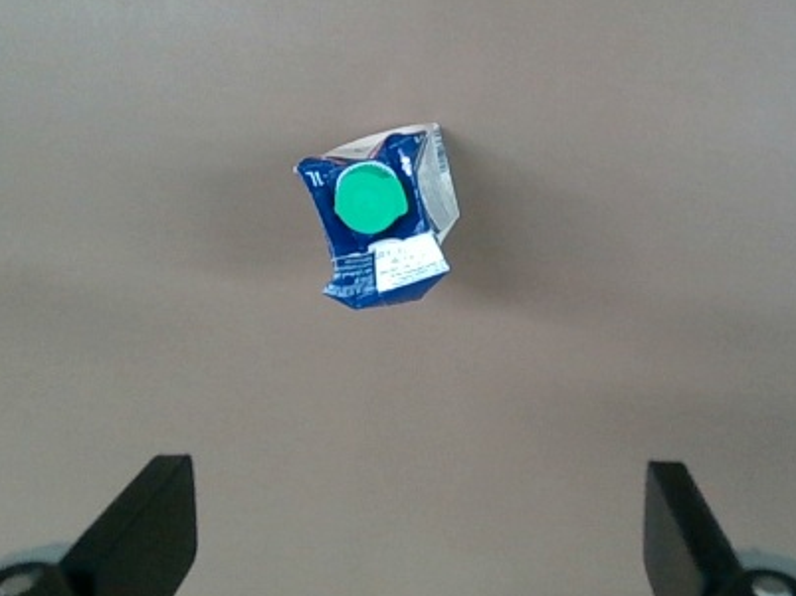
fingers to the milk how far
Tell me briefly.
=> The separation between the fingertips and the milk measures 0.209 m.
